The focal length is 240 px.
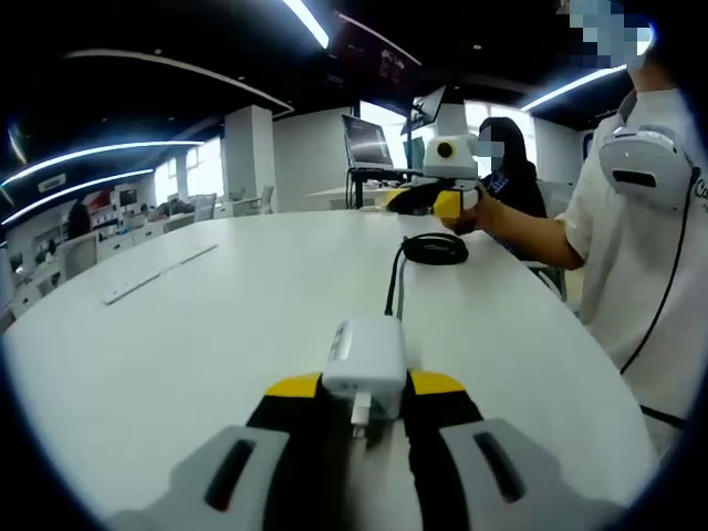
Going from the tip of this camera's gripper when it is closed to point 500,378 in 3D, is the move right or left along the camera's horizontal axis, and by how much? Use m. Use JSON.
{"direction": "right", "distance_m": 0.089}

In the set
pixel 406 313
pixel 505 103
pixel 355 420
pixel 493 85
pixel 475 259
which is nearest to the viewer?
pixel 355 420

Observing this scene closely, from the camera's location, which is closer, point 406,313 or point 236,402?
point 236,402

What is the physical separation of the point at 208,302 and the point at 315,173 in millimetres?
4881

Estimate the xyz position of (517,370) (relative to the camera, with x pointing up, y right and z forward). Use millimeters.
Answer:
(-68, 101, 114)

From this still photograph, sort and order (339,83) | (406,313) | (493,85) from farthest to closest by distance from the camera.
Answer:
(493,85) > (339,83) > (406,313)

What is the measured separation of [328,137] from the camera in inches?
171.86

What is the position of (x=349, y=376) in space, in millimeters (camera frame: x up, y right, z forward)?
(-46, -4, 88)

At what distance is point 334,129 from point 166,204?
11.586 feet

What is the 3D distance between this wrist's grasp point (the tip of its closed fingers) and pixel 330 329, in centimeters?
5.7

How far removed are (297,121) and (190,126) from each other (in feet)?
8.246

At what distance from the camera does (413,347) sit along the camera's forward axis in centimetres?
15.1

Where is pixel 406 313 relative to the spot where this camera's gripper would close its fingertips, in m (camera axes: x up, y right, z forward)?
(0.009, 0.042, 0.068)

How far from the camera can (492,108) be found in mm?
3610

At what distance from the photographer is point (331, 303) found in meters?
0.215

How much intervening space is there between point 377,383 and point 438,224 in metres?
0.517

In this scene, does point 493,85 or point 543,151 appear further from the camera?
point 543,151

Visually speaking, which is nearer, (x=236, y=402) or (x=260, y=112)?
(x=236, y=402)

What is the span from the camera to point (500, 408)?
0.091 m

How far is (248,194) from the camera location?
12.867 ft

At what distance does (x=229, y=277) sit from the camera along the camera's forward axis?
287 mm

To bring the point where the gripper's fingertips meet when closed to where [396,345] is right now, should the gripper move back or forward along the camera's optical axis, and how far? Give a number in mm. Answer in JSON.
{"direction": "back", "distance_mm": 21}

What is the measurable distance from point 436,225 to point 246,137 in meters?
4.507

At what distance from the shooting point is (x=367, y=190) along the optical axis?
2211 mm

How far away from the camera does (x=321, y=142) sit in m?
4.414

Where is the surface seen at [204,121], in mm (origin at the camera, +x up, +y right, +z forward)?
(3093, -3355, 3477)

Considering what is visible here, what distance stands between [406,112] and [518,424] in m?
1.320
